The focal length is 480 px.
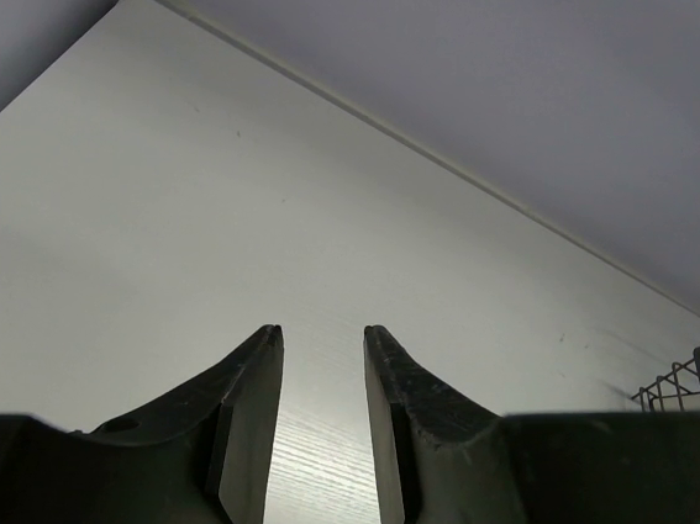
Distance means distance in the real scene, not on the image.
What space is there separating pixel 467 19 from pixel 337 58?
0.537 feet

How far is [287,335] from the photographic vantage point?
16.35 inches

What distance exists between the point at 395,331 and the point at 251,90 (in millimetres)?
322

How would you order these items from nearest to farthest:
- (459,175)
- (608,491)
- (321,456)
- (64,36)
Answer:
(608,491)
(321,456)
(64,36)
(459,175)

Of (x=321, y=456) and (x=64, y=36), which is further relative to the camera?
(x=64, y=36)

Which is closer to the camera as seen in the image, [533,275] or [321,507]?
[321,507]

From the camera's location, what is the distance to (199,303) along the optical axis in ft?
1.29

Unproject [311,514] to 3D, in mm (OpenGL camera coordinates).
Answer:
(-28, -187, -348)

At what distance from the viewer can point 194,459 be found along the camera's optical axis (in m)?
0.07

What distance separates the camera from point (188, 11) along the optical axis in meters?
0.60

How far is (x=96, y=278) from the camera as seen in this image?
364mm

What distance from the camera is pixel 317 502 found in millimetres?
354

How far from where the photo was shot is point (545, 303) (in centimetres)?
61.6

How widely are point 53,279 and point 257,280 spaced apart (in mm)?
159

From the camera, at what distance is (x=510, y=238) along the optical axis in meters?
0.66

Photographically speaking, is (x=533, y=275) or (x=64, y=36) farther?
(x=533, y=275)

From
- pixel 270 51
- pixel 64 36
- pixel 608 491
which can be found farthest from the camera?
pixel 270 51

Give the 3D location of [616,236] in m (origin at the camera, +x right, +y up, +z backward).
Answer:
(0.421, 0.041, -0.768)

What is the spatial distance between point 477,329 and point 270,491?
0.29 metres

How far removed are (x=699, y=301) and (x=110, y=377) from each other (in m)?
0.92

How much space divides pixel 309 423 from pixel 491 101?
1.557 feet

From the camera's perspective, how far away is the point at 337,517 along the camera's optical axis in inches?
14.01

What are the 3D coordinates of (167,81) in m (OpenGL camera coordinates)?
(-0.191, 0.188, -0.505)
